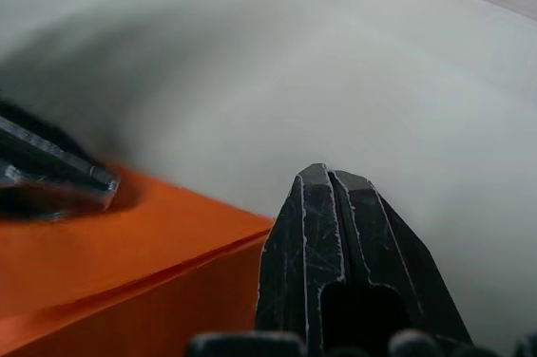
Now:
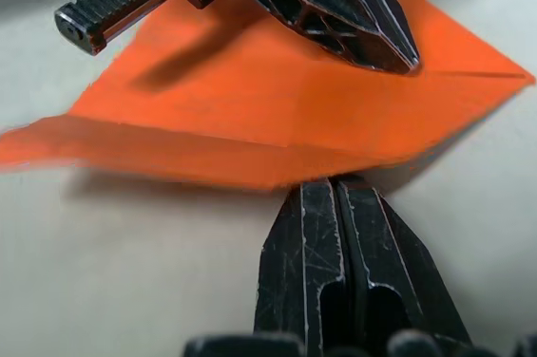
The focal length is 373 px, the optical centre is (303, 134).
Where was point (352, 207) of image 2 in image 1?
on the gripper
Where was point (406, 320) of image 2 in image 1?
on the gripper
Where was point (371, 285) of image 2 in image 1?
on the gripper
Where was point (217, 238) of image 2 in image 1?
out of view
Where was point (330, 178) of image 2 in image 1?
on the gripper
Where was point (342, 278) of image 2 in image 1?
on the gripper
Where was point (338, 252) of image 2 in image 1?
on the gripper
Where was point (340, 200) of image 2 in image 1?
on the gripper
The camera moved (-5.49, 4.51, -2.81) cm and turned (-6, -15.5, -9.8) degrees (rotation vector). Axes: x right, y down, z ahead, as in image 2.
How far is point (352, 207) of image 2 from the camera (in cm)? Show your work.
Match in image 1: it moves with the camera, so can't triangulate
Depth by eye ≈ 7.3 cm
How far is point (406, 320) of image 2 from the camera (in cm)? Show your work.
Match in image 1: it moves with the camera, so can't triangulate
Depth by eye ≈ 5.6 cm
